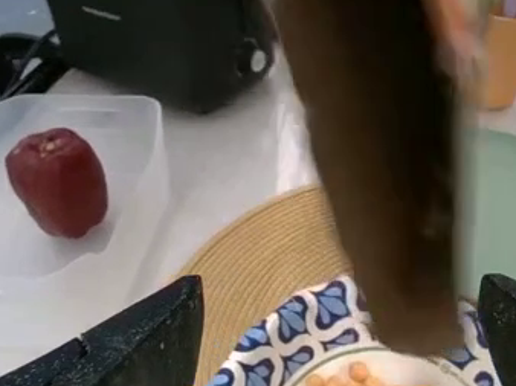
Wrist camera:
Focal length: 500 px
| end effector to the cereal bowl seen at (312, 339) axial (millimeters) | 158 |
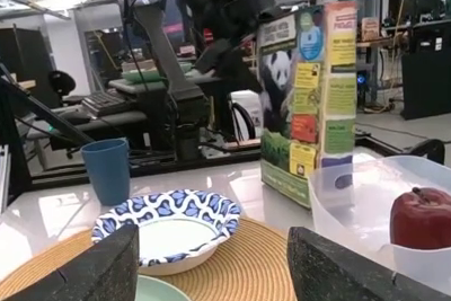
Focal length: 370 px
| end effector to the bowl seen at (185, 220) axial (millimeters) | 355 |
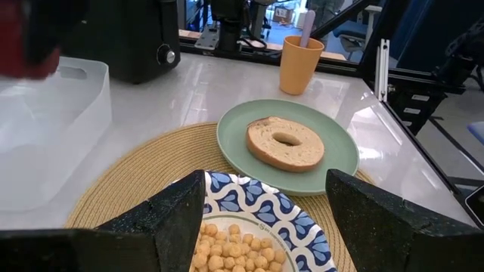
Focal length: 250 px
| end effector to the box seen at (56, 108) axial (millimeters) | 268 |
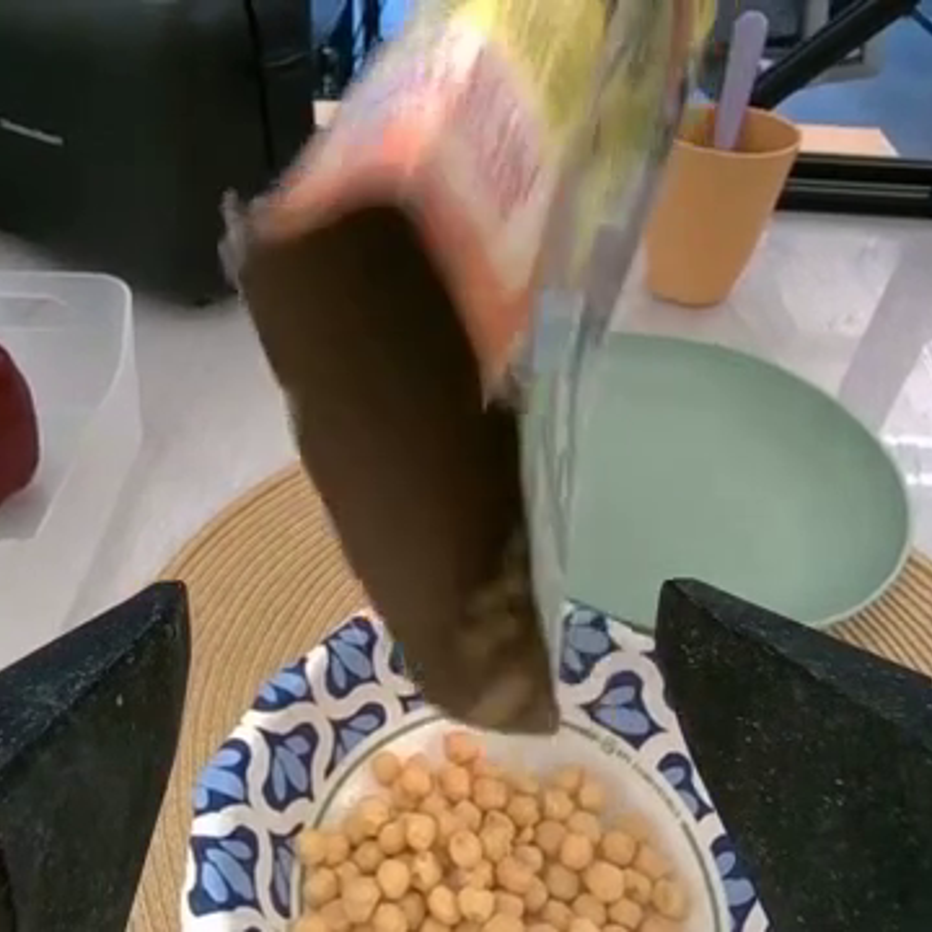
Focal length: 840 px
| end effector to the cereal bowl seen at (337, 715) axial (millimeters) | 147 |
